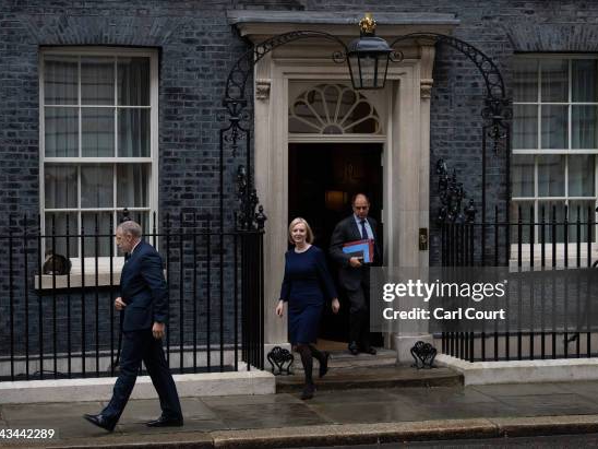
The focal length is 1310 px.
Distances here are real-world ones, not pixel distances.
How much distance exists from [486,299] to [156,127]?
3.84 metres

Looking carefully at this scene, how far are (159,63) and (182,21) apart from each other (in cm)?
50

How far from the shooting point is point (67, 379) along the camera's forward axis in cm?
1198

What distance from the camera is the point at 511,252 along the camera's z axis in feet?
47.6

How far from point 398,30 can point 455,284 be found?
2700 millimetres

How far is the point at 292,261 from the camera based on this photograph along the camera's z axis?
1213cm

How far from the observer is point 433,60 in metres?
13.9

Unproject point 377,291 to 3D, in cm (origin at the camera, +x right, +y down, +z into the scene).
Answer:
(84, 71, 1406)

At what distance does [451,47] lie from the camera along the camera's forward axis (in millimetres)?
14034

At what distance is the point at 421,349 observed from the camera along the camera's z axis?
43.8 ft

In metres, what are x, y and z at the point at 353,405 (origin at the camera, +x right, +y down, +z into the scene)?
(0.49, 1.64, 11.87)

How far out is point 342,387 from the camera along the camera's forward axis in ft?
41.6

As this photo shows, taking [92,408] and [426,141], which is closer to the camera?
[92,408]

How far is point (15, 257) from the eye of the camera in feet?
42.8

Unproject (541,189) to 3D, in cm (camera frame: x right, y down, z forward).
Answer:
(273, -39, 1472)

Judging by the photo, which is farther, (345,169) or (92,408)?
(345,169)

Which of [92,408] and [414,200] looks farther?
[414,200]

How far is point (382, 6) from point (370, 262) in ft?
8.88

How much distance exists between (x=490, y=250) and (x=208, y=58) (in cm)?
369

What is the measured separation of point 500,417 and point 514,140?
4.29 meters

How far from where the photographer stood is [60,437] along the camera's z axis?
10235 mm
